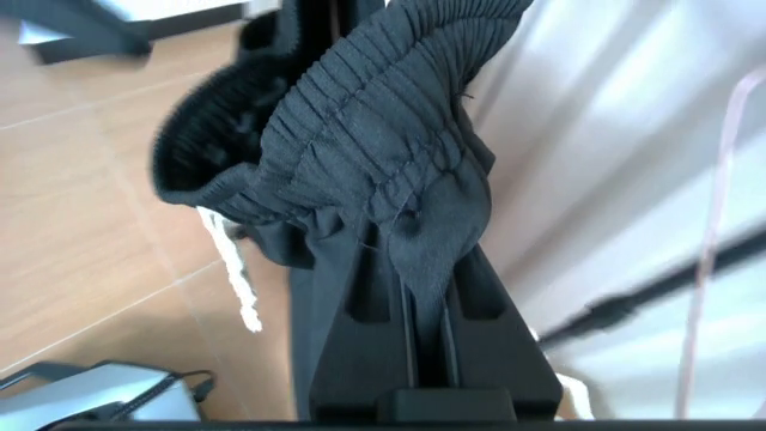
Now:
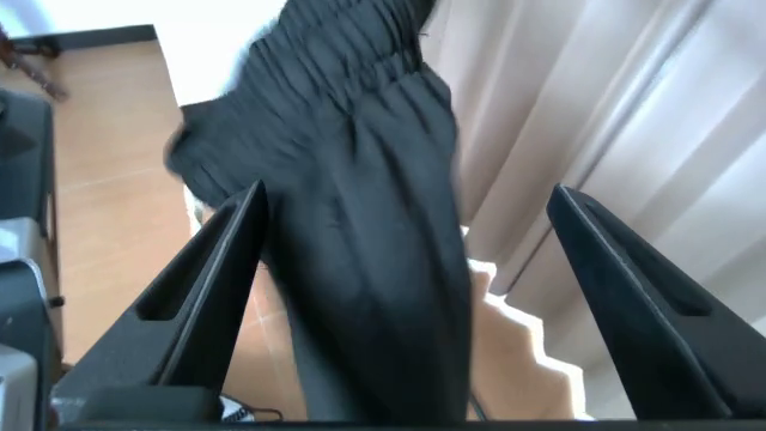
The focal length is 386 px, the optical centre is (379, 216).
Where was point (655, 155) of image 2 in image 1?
[548, 78]
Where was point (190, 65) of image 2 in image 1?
out of view
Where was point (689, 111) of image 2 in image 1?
[577, 34]
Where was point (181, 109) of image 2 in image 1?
[27, 51]
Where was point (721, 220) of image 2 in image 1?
[602, 137]
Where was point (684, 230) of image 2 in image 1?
[573, 148]
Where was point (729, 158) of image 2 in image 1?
[609, 78]
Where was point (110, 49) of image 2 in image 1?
out of view
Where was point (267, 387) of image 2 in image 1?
[194, 349]
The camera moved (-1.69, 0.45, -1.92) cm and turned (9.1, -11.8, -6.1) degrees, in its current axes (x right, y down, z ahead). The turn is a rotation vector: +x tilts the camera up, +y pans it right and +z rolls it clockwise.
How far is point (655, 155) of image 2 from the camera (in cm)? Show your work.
Same point in image 1: (548, 78)
Lens distortion: small
With the camera's turn undone = (548, 78) rotated by (-9.1, 11.8, 6.1) degrees = (656, 156)
Parallax in x = 656 - 655 = 1 px, too small to triangulate
Estimated depth ~ 74.6 cm
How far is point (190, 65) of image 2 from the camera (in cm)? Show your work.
Same point in image 1: out of view, so can't triangulate
Estimated depth ~ 163.2 cm
